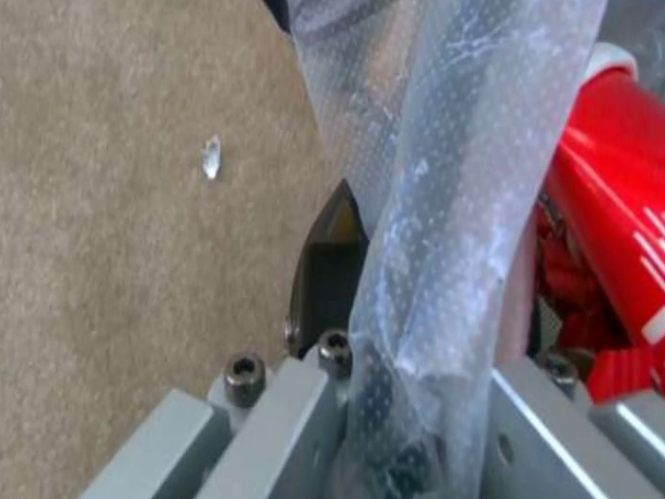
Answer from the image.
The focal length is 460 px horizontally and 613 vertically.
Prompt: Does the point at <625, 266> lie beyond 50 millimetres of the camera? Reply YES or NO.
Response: YES

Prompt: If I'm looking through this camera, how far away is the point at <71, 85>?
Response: 496 millimetres

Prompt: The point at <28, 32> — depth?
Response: 515 millimetres

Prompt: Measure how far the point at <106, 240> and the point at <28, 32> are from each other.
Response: 233 millimetres

